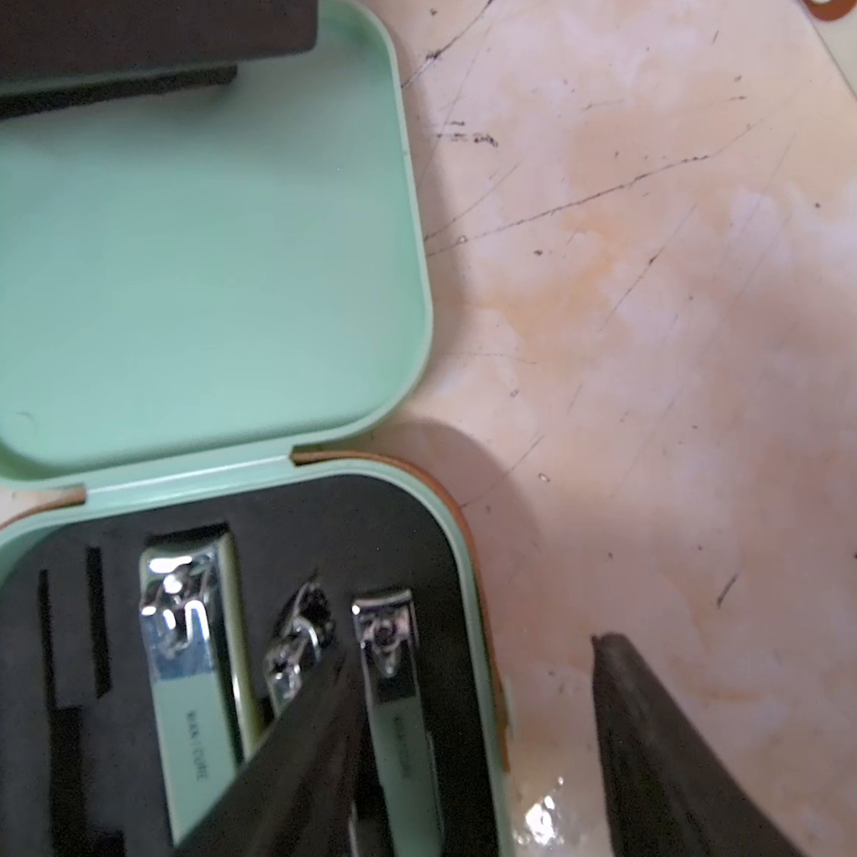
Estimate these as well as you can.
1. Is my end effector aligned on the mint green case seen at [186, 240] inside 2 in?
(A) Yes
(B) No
B
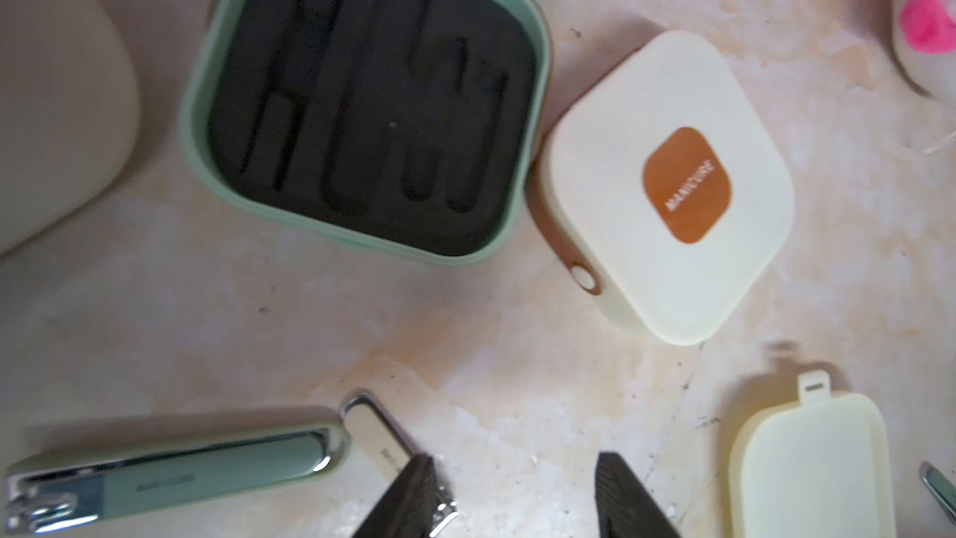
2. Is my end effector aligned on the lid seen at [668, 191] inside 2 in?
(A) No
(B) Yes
A
